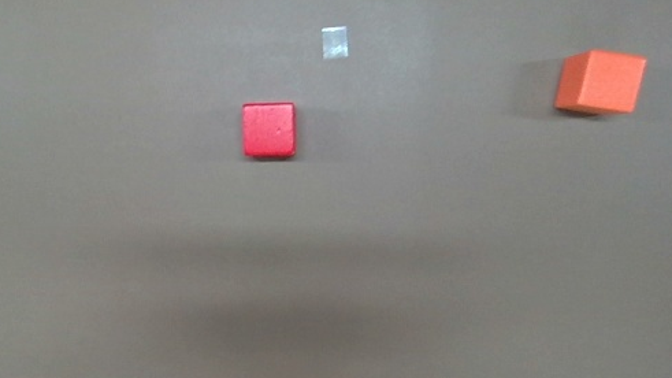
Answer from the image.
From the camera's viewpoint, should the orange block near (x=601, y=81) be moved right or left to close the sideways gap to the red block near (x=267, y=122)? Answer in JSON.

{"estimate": "left"}

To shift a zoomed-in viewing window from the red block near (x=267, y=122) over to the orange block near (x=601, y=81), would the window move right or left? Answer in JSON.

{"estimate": "right"}

